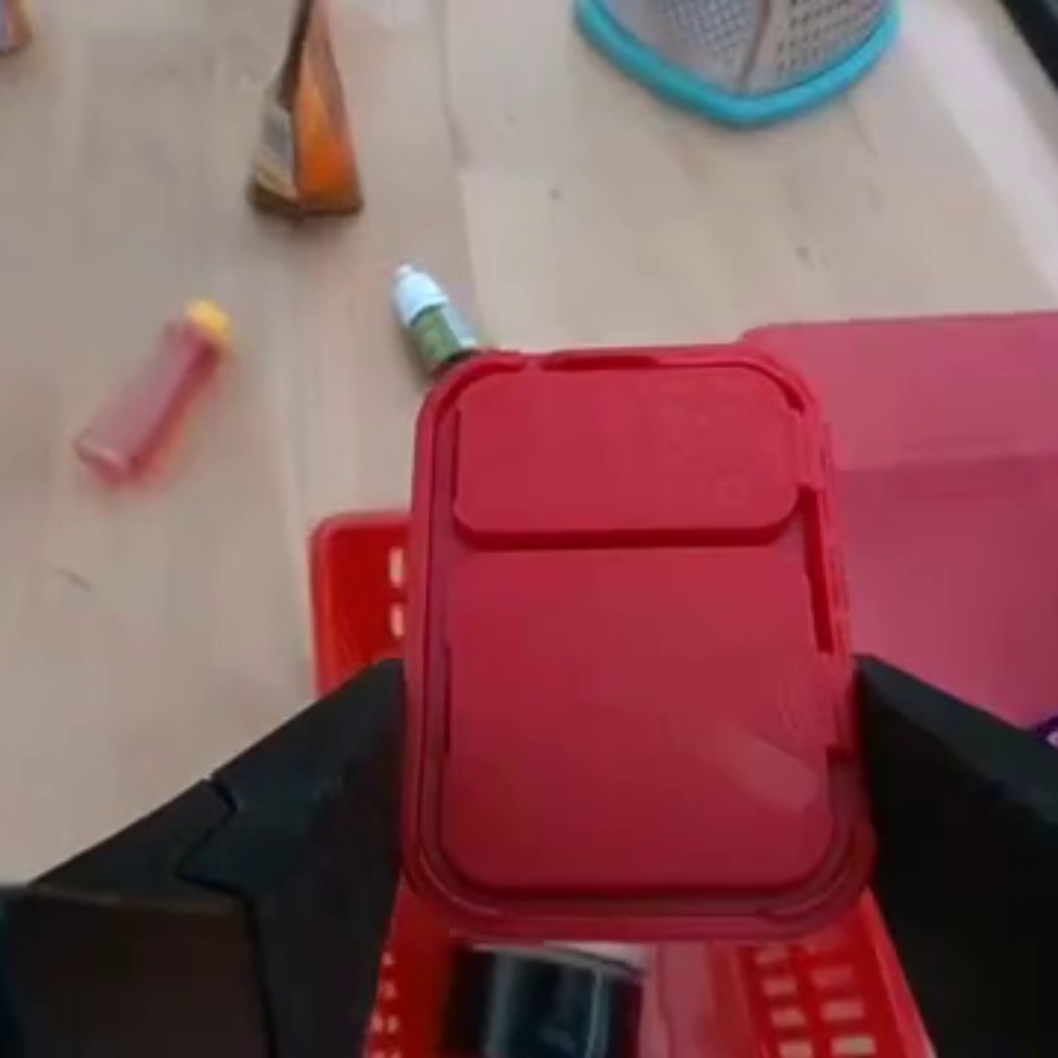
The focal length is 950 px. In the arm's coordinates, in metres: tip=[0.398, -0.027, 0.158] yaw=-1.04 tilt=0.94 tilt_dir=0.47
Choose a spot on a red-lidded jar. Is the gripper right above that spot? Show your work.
Red-lidded jar: pixel (630, 624)
Going straight down, the gripper lands at: (615, 697)
Error right in the picture ≈ -0.001 m
Error up in the picture ≈ 0.002 m
Picture right, in the arm's axes = (cos(yaw), sin(yaw)) = (cos(-1.04), sin(-1.04)) = (0.506, -0.862)
Picture up, in the arm's axes = (-sin(yaw), cos(yaw)) = (0.862, 0.506)
Move = error right × picture right + error up × picture up = -0.001 × (0.506, -0.862) + 0.002 × (0.862, 0.506) = (0.001, 0.002) m
Target = tip + move = (0.398, -0.027) + (0.001, 0.002) = (0.399, -0.025) m
Length of the move = √(0.001² + 0.002²) = 0.002 m
Lined up (within 0.02 m)? 0.002 < 0.02, so yes
